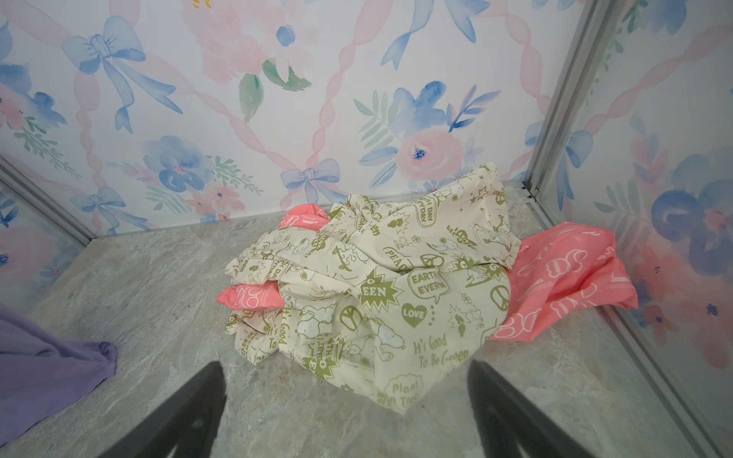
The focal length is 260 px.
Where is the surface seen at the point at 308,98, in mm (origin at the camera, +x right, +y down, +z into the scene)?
(-75, -236, 494)

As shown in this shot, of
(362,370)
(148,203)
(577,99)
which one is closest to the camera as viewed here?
(362,370)

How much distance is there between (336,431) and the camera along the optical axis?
0.332 m

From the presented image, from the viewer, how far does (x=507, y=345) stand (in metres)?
0.362

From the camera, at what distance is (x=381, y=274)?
0.318 metres

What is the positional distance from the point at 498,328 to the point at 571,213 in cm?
34.0

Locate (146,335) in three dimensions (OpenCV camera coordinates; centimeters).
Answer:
(-37.6, 18.6, 48.0)

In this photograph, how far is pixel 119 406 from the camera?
401mm

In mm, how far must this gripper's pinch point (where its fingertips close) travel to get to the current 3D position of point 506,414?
51

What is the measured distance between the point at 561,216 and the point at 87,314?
101.0 cm

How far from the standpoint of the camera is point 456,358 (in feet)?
0.986

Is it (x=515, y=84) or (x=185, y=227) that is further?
(x=185, y=227)

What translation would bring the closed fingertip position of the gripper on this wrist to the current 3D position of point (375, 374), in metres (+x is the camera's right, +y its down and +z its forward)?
(0.033, 0.102, 0.193)

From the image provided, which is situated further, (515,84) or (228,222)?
(228,222)

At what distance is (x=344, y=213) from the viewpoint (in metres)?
0.502

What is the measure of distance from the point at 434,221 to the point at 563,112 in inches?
12.86

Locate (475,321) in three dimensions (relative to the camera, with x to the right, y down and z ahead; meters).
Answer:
(0.155, 0.104, 0.310)

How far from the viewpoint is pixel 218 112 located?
0.514 m

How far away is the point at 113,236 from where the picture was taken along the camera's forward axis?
2.307ft

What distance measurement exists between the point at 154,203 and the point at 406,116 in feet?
2.137

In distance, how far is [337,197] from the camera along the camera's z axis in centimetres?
64.6

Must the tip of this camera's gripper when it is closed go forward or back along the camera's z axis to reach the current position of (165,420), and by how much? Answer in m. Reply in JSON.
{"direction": "back", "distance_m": 0.023}

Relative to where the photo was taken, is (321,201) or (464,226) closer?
(464,226)

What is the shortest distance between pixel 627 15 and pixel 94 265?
1124mm

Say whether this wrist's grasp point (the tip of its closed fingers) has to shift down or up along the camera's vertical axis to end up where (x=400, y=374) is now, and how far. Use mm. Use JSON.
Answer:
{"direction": "down", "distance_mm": 96}

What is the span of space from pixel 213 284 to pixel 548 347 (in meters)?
0.583

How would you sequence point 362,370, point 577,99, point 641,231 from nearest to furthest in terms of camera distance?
point 362,370 < point 641,231 < point 577,99
